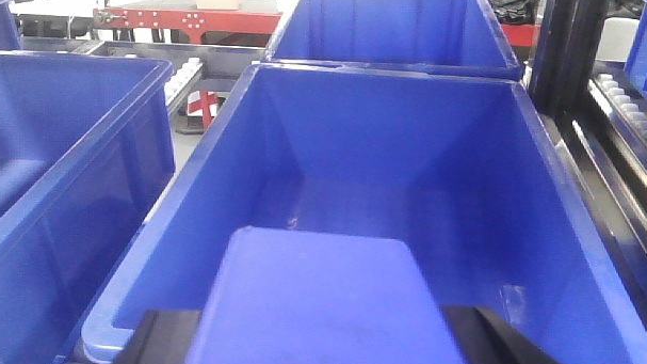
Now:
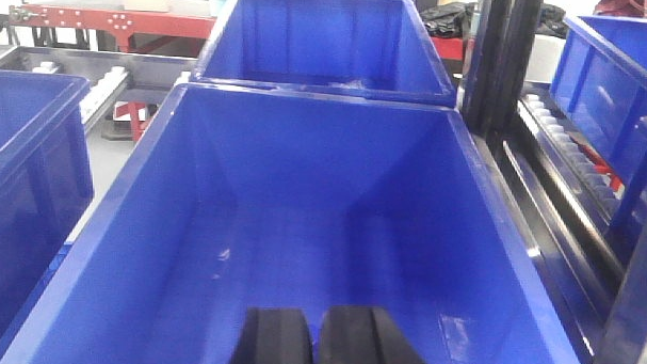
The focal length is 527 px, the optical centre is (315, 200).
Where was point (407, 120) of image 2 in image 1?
[470, 93]
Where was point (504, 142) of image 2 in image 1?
[574, 122]
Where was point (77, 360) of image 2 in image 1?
[167, 295]
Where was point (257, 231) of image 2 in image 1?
[322, 202]
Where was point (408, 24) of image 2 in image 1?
[474, 4]
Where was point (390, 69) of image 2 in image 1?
[455, 51]
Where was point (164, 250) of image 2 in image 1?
[238, 215]
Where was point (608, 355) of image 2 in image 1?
out of view
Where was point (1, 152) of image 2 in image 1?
[100, 122]
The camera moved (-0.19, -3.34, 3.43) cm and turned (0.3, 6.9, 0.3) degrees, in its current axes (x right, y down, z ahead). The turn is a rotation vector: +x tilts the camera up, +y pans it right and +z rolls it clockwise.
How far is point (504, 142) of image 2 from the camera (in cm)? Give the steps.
In image 1: (574, 122)
Lens distortion: small
Without the rotation = (574, 122) rotated by (-0.3, -6.9, -0.3) degrees = (499, 127)
Shift in y = 127 - 142 = -15 px
Pixels from centre = 127 - 200 = -73 px
Depth = (focal length * move down - pixels from centre * move ahead) / shift = (527 * (-3.34) - (-73) * 3.43) / (-15) = (-1760.18 - (-250.39)) / (-15) = -1509.79 / (-15) = 100.7 cm
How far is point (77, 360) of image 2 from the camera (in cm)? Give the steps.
In image 1: (167, 295)
Lens distortion: small
Without the rotation = (167, 295) rotated by (-0.3, -6.9, -0.3) degrees = (96, 303)
Shift in y = 303 - 360 = -57 px
Pixels from centre = 303 - 200 = 103 px
Depth = (focal length * move down - pixels from centre * move ahead) / shift = (527 * (-3.34) - 103 * 3.43) / (-57) = (-1760.18 - 353.29) / (-57) = -2113.47 / (-57) = 37.1 cm
